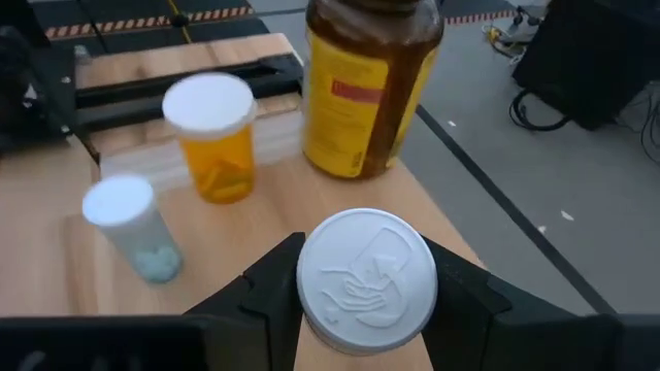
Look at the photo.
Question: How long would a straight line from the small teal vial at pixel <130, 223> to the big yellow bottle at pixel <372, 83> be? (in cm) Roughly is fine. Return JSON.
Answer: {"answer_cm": 12}

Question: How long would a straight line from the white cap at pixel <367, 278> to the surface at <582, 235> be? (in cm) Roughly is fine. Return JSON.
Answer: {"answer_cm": 180}

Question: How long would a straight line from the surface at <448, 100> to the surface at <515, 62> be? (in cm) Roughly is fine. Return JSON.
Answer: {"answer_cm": 81}

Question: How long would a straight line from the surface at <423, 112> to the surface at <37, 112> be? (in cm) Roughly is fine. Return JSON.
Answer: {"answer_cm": 180}

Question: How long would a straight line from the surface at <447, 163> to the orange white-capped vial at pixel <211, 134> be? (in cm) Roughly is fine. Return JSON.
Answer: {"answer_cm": 166}

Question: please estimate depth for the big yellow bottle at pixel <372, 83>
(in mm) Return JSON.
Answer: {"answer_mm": 165}

